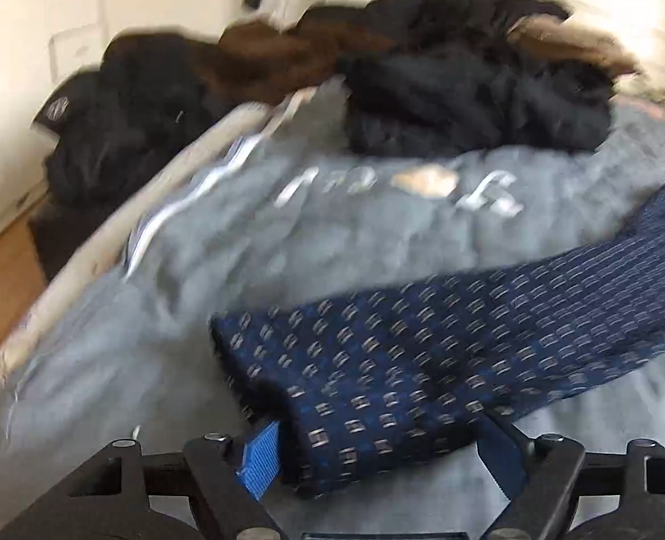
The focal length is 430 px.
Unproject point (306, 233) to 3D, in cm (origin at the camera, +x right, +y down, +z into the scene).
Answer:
(-1.7, -2.4, 28.0)

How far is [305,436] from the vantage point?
13.6cm

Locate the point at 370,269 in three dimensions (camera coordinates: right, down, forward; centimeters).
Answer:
(2.2, -0.1, 24.8)

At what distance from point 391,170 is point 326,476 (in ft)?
0.905

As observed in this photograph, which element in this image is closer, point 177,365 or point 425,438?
point 425,438

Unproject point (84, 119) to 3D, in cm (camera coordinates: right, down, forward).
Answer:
(-50.6, -31.1, 71.9)

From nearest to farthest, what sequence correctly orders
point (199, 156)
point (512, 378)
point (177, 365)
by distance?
point (512, 378) → point (177, 365) → point (199, 156)

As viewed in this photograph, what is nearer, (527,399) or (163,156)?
(527,399)

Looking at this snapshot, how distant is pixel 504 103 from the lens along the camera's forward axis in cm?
40.4

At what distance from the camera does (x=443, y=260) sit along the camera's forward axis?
0.257 metres

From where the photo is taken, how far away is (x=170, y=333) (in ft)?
0.680

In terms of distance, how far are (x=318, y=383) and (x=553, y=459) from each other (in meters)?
0.098

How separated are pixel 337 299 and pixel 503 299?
3.16 inches

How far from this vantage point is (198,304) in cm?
22.5

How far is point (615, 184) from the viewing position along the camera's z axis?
395mm

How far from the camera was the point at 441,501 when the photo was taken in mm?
133

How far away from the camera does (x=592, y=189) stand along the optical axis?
373 millimetres

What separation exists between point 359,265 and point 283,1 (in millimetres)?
1715

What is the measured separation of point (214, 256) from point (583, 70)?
668 mm

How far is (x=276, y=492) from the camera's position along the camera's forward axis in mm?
137

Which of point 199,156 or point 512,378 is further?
point 199,156

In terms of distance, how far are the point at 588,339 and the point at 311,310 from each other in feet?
0.445

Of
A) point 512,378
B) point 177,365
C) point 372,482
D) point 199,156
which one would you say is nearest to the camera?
point 372,482
